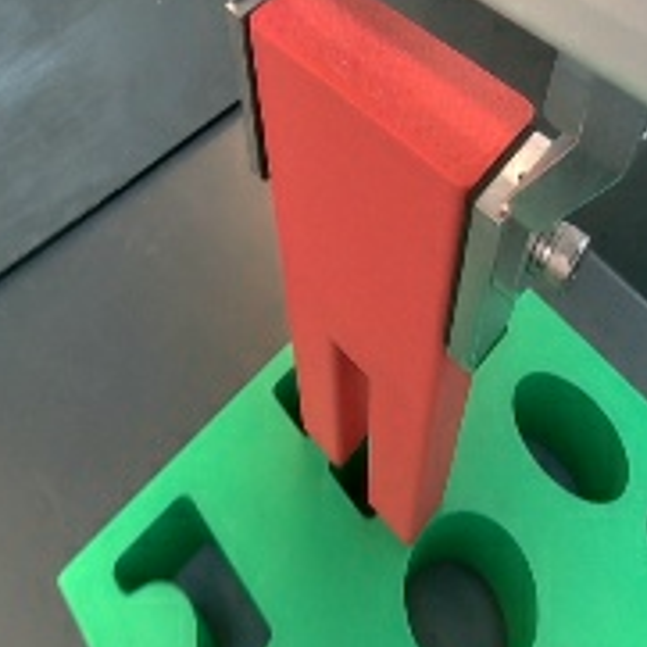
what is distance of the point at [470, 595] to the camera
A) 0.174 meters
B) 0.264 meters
B)
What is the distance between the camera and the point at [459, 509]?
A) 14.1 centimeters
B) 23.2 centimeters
B)
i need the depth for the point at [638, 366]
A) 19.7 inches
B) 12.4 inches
B)
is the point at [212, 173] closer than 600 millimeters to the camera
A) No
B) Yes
B)
